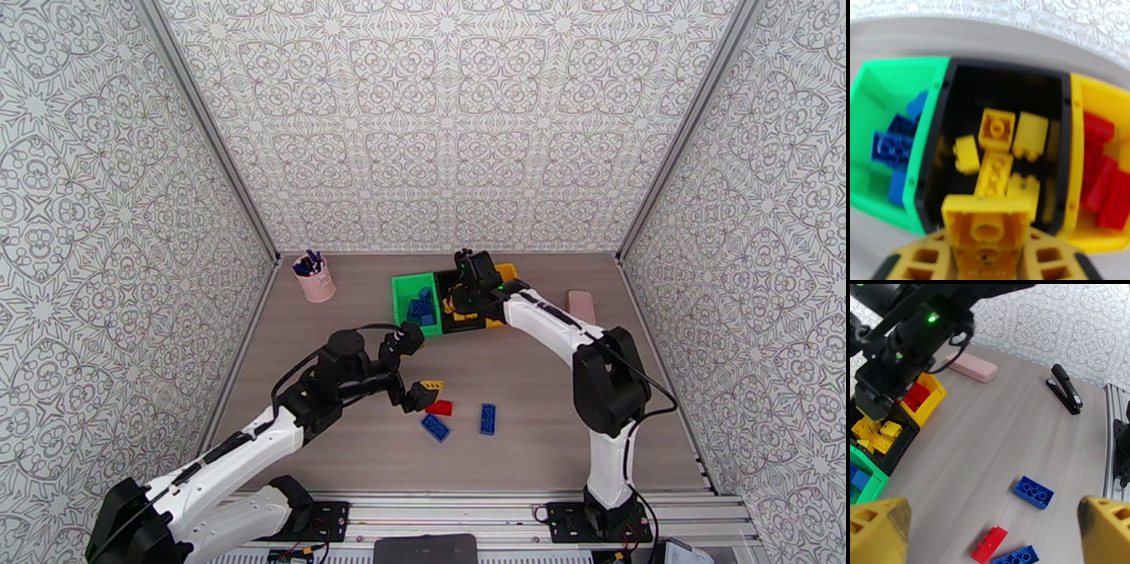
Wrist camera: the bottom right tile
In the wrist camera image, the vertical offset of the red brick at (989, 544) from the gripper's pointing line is 17.5 centimetres down.
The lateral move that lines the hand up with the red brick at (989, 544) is 0.4 centimetres to the left.
